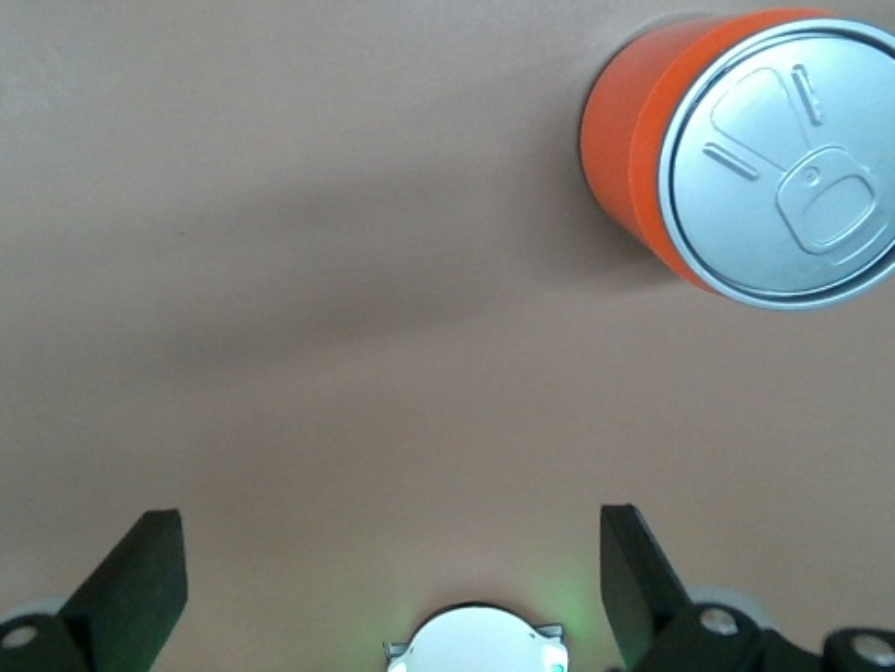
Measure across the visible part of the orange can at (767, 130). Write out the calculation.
Actual size ≈ 16.7 cm
Edge pixels: (767, 11), (767, 306)
Size in the image = 306 - 11 = 295 px
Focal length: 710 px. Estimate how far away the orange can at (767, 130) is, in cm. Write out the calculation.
Depth = focal length · actual size / size in the image = 710 · 16.7 / 295 = 40.2 cm
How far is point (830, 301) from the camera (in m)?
0.41
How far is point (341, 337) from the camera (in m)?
0.65
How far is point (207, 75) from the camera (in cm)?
58.4
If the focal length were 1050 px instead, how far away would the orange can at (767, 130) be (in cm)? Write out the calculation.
Depth = focal length · actual size / size in the image = 1050 · 16.7 / 295 = 59.4 cm
